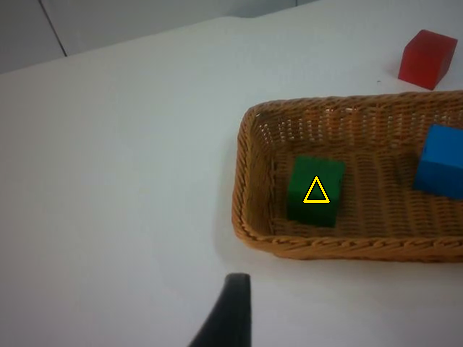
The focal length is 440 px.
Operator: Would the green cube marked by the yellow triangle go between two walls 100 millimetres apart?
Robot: Yes.
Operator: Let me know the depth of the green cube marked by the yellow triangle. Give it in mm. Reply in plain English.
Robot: I'd estimate 420 millimetres.
